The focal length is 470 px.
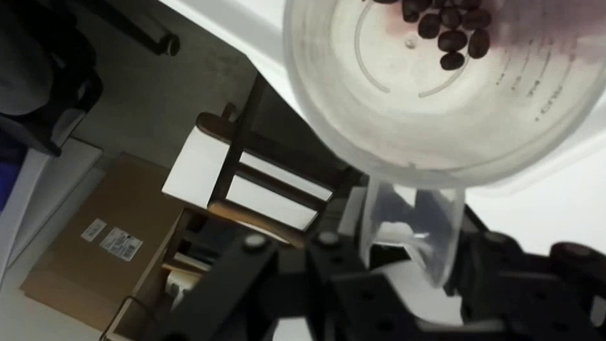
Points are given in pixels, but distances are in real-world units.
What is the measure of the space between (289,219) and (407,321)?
3.858 ft

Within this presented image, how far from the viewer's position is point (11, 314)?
191.0cm

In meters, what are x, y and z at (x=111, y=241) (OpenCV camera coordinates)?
(-0.844, 0.312, 2.086)

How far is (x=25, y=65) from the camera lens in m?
0.95

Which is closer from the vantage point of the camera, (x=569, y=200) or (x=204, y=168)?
(x=569, y=200)

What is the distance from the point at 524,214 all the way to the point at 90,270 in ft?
6.34

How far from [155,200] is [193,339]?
7.329 ft

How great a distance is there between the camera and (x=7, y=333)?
187.8 cm

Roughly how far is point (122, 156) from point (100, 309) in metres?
0.73

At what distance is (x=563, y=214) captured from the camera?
0.46 metres

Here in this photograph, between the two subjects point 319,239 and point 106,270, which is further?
point 106,270

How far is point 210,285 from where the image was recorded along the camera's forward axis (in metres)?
0.11

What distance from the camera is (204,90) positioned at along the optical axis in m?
1.72

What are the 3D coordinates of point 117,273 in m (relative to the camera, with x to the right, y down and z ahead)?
(-0.792, 0.443, 2.027)

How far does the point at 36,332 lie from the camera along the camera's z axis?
6.260 ft

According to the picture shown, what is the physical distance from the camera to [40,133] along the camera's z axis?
4.021 ft

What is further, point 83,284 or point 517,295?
point 83,284
